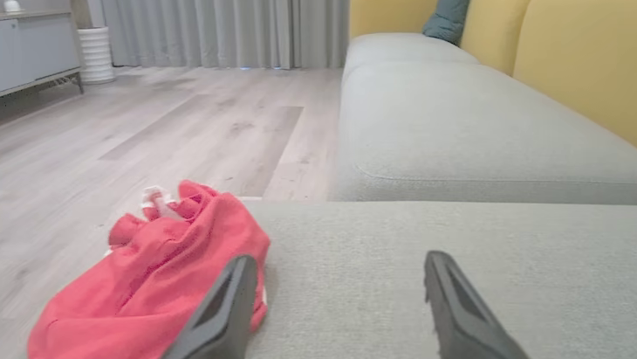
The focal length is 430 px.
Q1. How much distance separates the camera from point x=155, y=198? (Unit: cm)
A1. Point x=155, y=198 sits 33.4 centimeters from the camera.

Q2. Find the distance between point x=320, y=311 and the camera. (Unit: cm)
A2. Point x=320, y=311 lies at roughly 31.5 centimeters from the camera.

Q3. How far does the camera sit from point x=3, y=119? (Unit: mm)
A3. Along the camera's viewing axis, point x=3, y=119 is 2374 millimeters out.

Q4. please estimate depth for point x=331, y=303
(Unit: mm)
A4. The range from the camera to point x=331, y=303 is 322 millimeters.

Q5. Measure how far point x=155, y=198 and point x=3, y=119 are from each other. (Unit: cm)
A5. The straight-line distance between point x=155, y=198 and point x=3, y=119 is 259.4 centimeters.

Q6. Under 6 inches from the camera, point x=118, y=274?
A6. no

